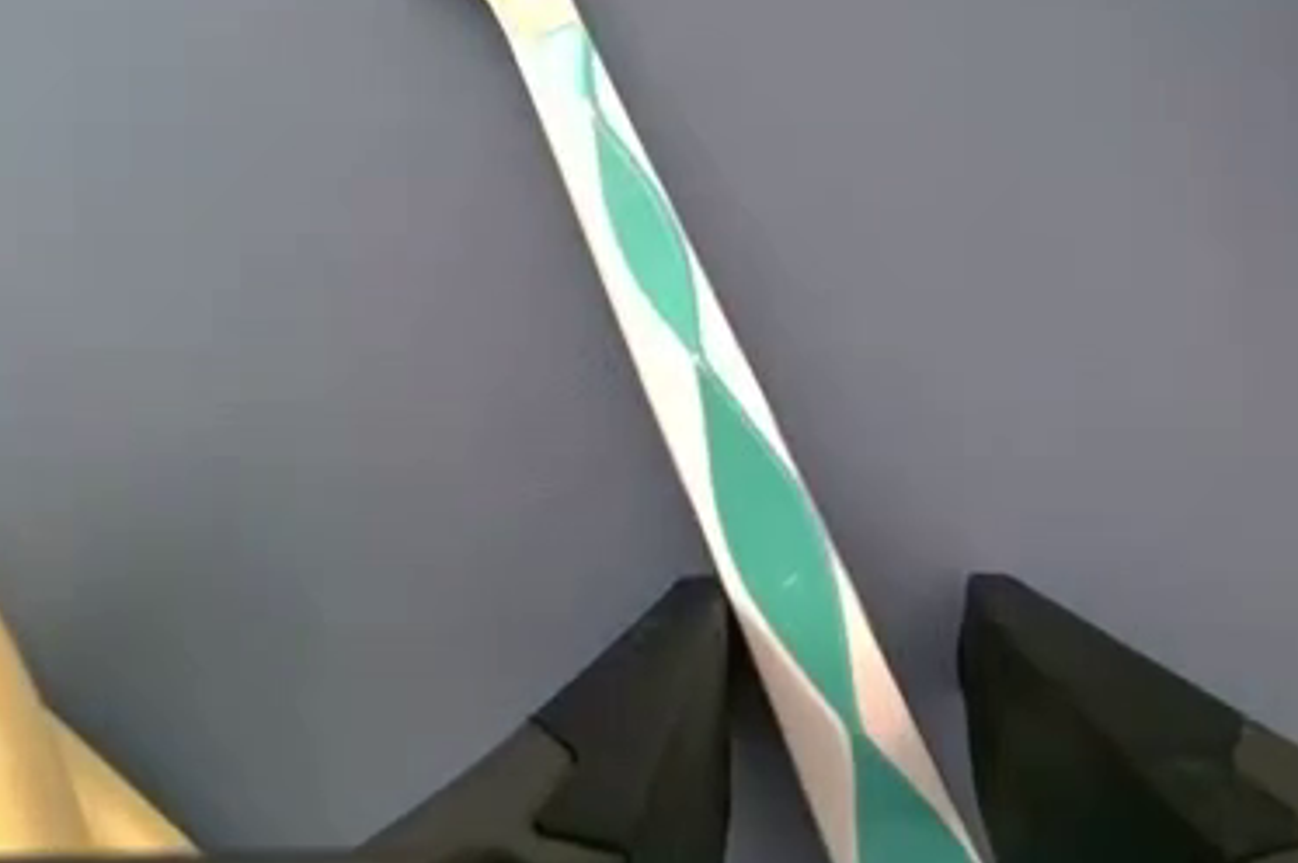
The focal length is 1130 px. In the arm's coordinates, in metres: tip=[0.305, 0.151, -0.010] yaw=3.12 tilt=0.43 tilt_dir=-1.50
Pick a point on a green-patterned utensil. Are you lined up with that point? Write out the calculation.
Green-patterned utensil: at (742, 506)
Going straight down, the gripper lands at: (843, 655)
Error right in the image ≈ -0.009 m
Error up in the image ≈ 0.014 m
Image right, in the arm's axes = (cos(yaw), sin(yaw)) = (cos(3.12), sin(3.12)) = (-1.000, 0.022)
Image up, in the arm's axes = (-sin(yaw), cos(yaw)) = (-0.022, -1.000)
Move = error right * image right + error up * image up = -0.009 * (-1.000, 0.022) + 0.014 * (-0.022, -1.000) = (0.009, -0.014) m
Goal = tip + move = (0.305, 0.151) + (0.009, -0.014) = (0.314, 0.137) m
Distance to move = sqrt(0.009^2 + (-0.014)^2) = 0.017 m
Lined up (within 0.02 m)? 0.017 < 0.02, so yes
